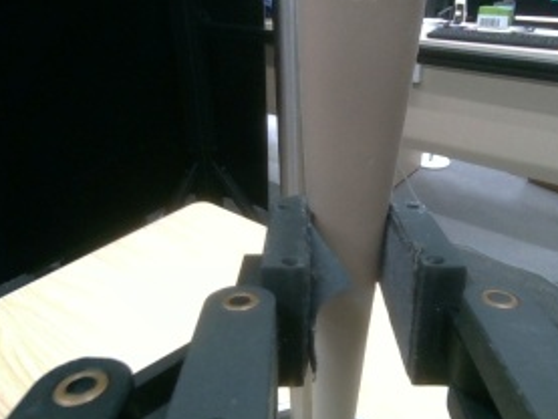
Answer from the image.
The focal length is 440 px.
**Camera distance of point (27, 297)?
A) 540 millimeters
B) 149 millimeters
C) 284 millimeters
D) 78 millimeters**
A

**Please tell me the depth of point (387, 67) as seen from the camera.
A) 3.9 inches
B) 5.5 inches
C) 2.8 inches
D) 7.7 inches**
C

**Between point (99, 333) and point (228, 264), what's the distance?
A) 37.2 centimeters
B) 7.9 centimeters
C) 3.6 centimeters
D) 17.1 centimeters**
D

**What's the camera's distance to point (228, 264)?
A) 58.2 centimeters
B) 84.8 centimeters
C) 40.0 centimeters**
A

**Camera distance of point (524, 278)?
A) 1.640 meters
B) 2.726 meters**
A

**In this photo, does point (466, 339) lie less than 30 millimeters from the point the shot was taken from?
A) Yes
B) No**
B

